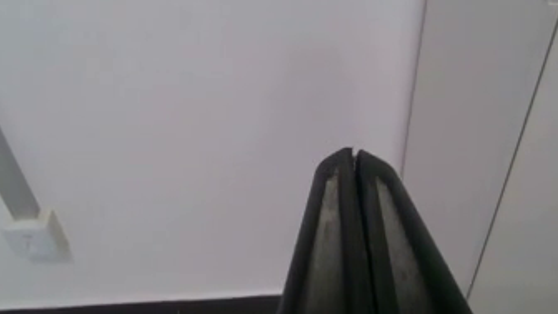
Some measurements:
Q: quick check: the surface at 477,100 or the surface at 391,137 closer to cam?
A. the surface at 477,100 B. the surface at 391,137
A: A
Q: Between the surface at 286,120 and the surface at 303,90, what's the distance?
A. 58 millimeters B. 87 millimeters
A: A
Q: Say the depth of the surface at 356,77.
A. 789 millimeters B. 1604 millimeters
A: A
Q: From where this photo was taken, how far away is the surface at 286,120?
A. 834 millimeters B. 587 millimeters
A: A
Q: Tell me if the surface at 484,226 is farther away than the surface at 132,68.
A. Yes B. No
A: B
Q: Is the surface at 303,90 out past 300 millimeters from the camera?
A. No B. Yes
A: B
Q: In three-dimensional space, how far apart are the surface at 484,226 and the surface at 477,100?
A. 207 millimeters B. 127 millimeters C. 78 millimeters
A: B
